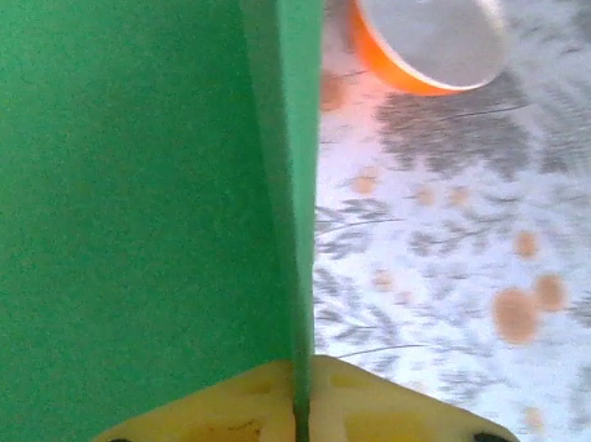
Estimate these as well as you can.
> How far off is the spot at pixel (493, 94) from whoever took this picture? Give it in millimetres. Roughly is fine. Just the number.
396
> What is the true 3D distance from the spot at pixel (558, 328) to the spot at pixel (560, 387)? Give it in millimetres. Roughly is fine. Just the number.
40
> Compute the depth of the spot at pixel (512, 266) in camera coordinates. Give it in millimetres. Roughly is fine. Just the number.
362
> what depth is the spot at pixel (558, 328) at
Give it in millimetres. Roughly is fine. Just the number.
367
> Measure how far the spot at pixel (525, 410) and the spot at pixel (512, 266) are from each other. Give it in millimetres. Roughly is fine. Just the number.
96
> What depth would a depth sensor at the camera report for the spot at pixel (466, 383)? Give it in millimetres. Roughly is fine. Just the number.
325
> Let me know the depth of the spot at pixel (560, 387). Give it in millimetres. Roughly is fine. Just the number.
355
